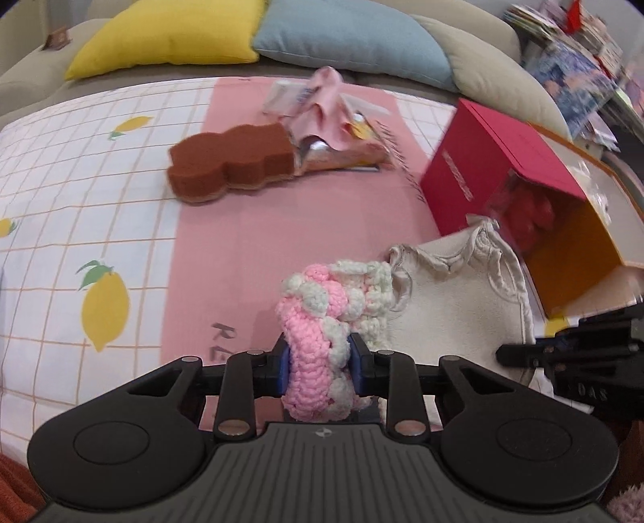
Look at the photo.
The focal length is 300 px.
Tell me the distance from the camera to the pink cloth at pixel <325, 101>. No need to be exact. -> 26 centimeters from the camera.
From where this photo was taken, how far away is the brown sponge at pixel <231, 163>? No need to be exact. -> The camera is 24 centimeters from the brown sponge at pixel <231, 163>.
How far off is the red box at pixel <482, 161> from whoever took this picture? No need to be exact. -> That's 22 centimeters.
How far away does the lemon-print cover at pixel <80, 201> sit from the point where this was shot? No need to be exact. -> It's about 23 centimeters away.
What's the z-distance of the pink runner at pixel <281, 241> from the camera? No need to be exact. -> About 25 centimeters from the camera.
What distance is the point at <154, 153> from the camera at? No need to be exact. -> About 28 centimeters.
